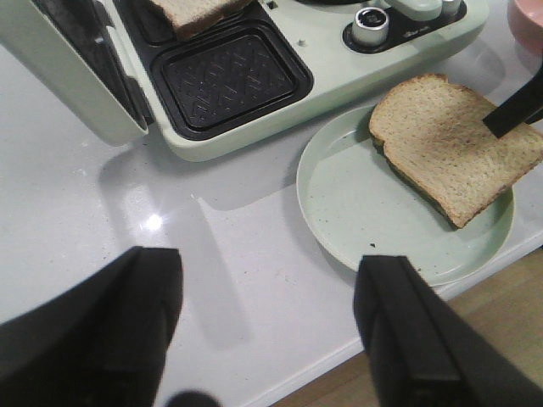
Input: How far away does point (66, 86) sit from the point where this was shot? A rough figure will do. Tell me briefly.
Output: Point (66, 86) appears at a camera distance of 25 cm.
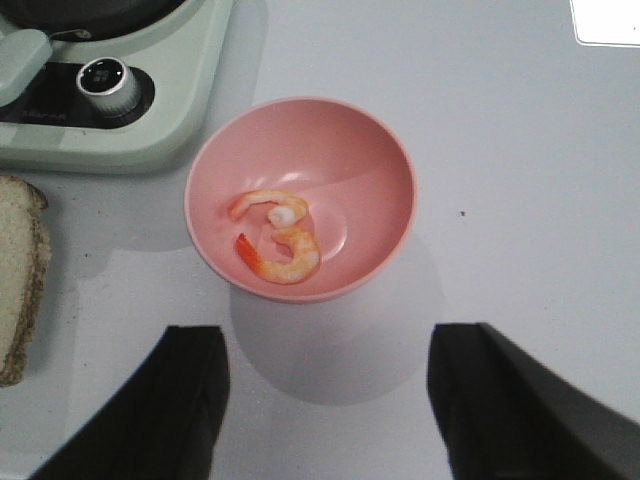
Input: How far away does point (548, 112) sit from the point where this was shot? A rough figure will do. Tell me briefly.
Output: Point (548, 112) appears at a camera distance of 37 cm.
